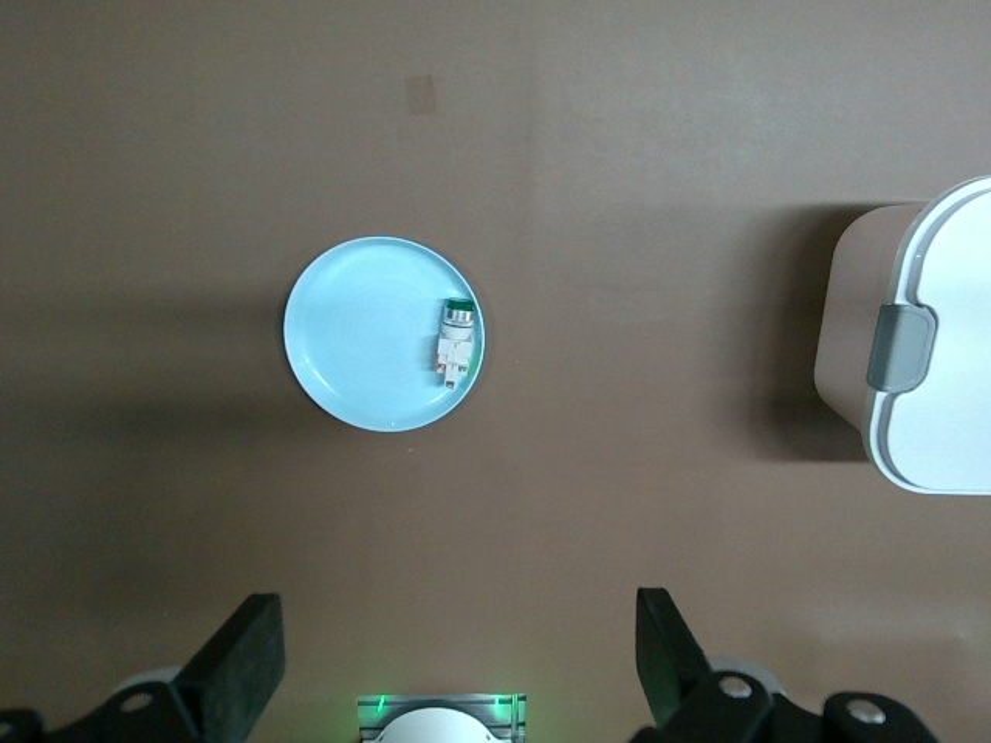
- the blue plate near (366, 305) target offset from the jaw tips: 11.6 cm left, 9.4 cm up, 40.6 cm forward
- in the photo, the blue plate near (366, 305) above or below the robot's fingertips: above
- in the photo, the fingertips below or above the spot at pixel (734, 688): above
